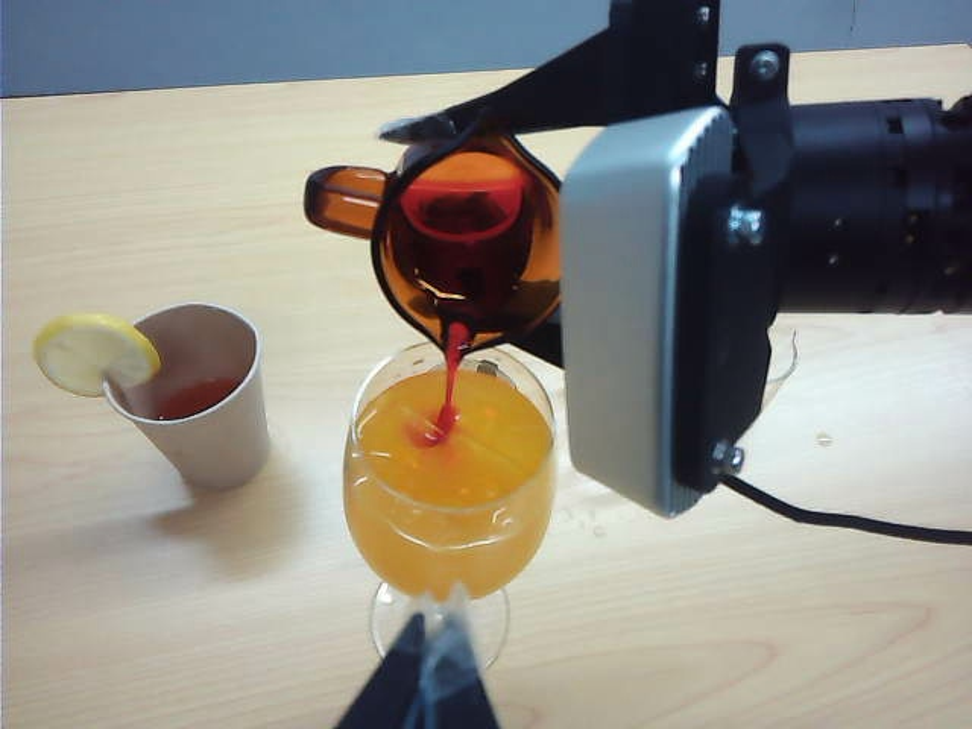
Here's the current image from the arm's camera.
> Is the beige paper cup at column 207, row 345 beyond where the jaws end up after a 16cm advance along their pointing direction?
Yep
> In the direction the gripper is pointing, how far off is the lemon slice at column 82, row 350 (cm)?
22.7
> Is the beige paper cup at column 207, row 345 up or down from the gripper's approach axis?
down
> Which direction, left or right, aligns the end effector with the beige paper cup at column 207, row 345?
left
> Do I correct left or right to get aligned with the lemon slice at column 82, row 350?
left
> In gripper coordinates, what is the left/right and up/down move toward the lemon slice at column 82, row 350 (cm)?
19.2 left, then 7.4 down
